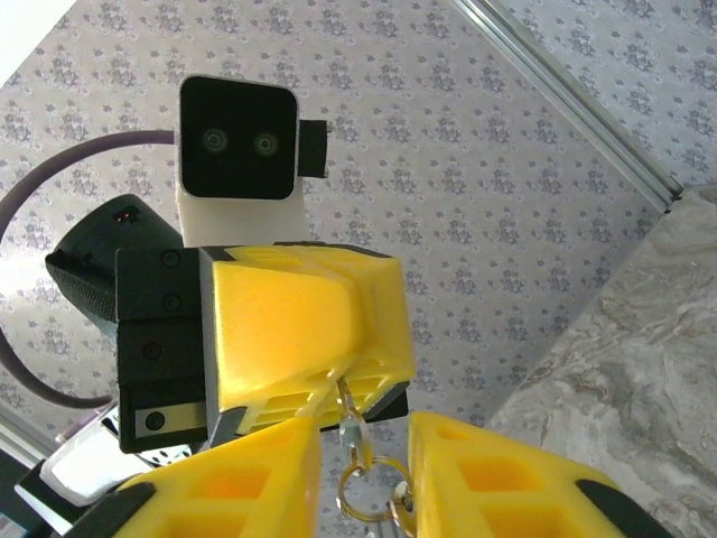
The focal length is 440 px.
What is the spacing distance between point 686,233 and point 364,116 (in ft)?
1.708

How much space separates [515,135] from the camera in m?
0.755

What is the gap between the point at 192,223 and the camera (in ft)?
0.529

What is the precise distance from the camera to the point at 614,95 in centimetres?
69.2

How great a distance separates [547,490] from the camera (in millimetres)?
61

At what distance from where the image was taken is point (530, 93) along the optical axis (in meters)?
0.752

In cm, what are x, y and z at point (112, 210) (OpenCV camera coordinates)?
(-12.1, -2.9, 21.3)

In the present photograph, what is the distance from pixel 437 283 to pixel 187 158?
2.094ft

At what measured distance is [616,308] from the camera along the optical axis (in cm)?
64.3

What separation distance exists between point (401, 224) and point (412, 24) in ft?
1.103

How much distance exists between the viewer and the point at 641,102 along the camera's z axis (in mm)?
663

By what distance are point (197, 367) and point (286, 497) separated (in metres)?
0.098

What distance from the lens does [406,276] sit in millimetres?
753

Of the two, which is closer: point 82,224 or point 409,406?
point 82,224

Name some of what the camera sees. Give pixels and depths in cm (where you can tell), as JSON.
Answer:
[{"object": "small metal key", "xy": [346, 395], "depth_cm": 10.1}, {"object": "key ring", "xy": [364, 494]}]

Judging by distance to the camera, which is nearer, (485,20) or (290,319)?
(290,319)

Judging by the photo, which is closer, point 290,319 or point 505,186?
point 290,319

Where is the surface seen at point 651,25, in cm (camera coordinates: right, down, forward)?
(37.2, -31.2, 55.3)
